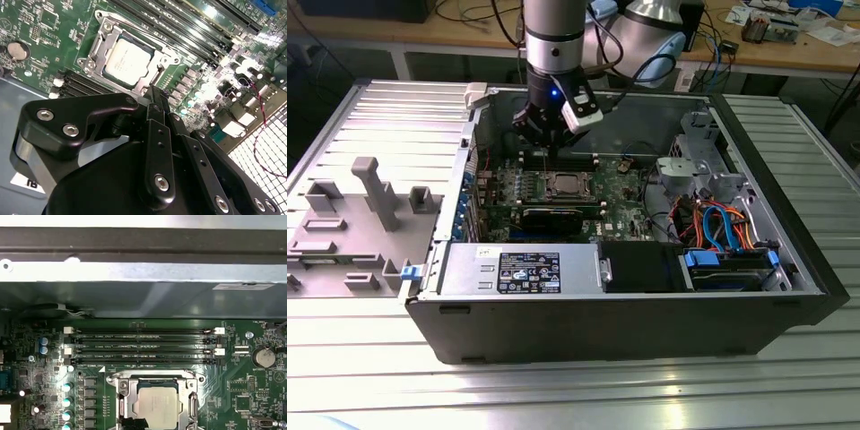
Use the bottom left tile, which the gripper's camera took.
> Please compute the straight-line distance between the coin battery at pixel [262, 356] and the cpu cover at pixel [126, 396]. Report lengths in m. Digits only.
0.147
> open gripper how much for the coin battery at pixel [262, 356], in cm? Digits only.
2.4
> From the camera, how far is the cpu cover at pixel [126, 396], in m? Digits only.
0.216
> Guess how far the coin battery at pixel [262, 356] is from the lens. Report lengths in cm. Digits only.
21.8
